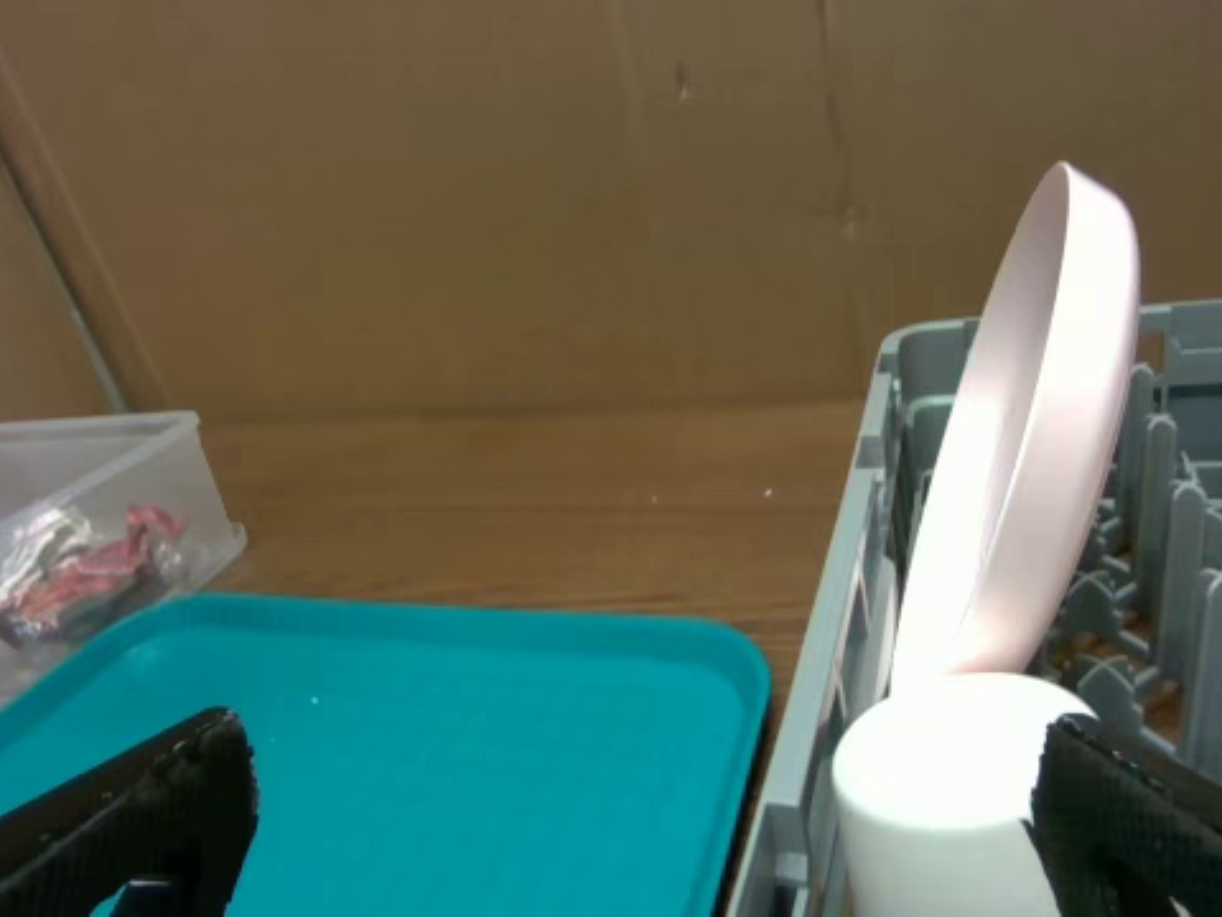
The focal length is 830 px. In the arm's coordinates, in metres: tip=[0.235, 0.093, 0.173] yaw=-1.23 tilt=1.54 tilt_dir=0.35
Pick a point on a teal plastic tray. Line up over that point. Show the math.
Teal plastic tray: at (505, 752)
Going straight down, the gripper lands: below the image
Error right in the image ≈ -0.100 m
Error up in the image ≈ 0.196 m
Image right, in the arm's axes = (cos(yaw), sin(yaw)) = (cos(-1.23), sin(-1.23)) = (0.334, -0.942)
Image up, in the arm's axes = (-sin(yaw), cos(yaw)) = (0.942, 0.334)
Move = error right × image right + error up × image up = -0.100 × (0.334, -0.942) + 0.196 × (0.942, 0.334) = (0.151, 0.160) m
Goal = tip + move = (0.235, 0.093) + (0.151, 0.160) = (0.386, 0.253) m
Length of the move = √(0.151² + 0.160²) = 0.220 m
Lined up before moving (within 0.02 m)? 0.220 ≥ 0.02, so no
